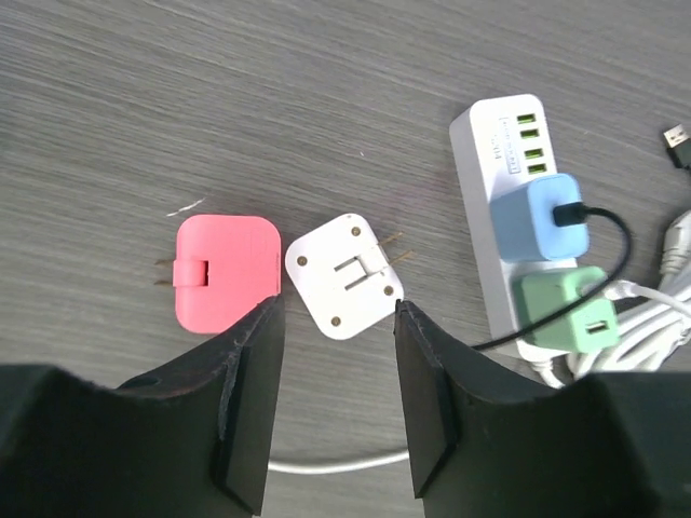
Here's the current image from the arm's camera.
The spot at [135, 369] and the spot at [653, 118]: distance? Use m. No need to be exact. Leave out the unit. 0.39
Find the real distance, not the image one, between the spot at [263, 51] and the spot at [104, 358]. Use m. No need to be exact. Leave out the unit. 0.21
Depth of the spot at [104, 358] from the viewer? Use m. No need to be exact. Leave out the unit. 0.24
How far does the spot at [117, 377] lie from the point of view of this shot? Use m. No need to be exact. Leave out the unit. 0.24
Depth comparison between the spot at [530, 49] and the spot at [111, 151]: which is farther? spot at [530, 49]
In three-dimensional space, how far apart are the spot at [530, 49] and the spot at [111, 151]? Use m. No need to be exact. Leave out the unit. 0.28
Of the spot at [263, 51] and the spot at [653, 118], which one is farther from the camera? spot at [653, 118]
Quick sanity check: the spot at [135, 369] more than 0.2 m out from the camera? yes
